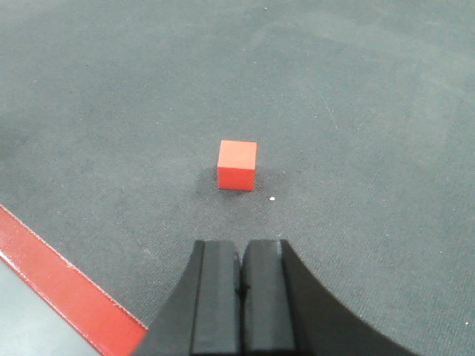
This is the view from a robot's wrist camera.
The magnetic block at (236, 161) is approximately 34 mm in width.
